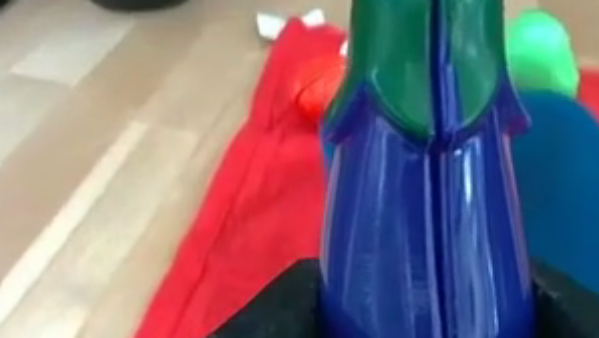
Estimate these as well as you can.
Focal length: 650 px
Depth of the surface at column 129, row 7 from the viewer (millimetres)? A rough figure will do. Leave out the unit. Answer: 475
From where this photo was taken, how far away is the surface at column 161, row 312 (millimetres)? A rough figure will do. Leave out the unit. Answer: 280
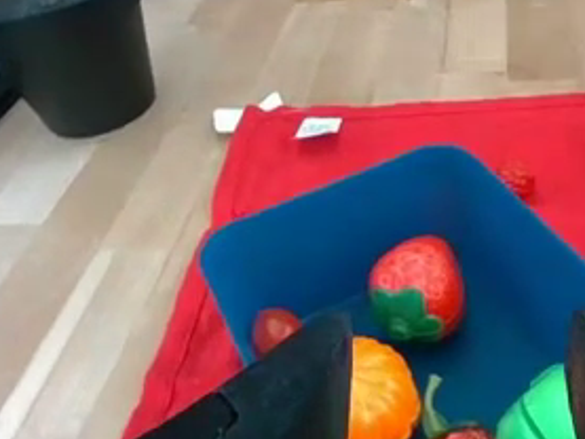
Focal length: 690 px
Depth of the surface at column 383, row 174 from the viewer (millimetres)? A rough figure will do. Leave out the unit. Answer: 308
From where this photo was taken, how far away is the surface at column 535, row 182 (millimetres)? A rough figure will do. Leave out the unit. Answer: 364
